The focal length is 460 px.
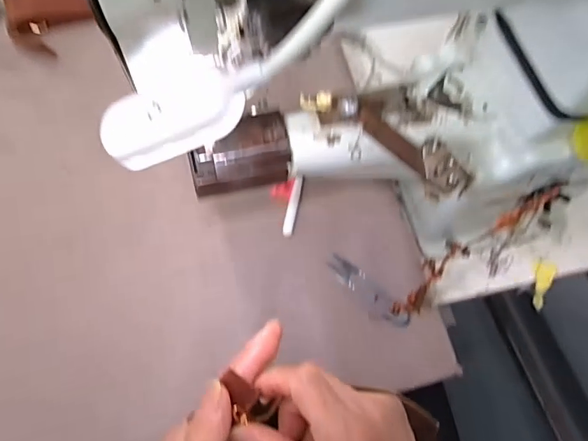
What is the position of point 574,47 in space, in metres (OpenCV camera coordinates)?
(0.192, -0.119, 0.328)

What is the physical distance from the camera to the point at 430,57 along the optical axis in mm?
470

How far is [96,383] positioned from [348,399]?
306 millimetres

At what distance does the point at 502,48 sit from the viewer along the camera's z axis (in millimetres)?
396

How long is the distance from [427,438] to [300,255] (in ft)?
0.702

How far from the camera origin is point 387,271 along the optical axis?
50.4cm

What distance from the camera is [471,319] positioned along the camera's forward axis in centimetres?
120.3

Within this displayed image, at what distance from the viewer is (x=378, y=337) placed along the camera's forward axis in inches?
18.81

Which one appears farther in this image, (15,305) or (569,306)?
(569,306)

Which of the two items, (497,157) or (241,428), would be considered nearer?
(241,428)

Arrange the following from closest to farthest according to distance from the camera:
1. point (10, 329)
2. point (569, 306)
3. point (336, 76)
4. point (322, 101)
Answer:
point (322, 101) < point (10, 329) < point (336, 76) < point (569, 306)

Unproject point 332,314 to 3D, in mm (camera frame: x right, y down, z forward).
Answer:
(39, 98, 482)

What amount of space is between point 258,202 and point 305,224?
6.0 centimetres

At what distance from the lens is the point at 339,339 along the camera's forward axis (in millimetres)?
476

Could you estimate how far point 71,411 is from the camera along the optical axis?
0.442m

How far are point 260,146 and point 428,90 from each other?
157 mm

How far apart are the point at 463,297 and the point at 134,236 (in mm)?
383

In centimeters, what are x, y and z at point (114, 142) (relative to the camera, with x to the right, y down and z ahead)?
(-8.7, -3.8, 21.9)

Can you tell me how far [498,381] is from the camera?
46.10 inches

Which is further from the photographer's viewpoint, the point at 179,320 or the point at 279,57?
the point at 179,320

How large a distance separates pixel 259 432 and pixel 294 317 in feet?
0.715

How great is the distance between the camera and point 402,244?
522 millimetres

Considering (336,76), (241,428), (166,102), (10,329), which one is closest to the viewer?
(166,102)
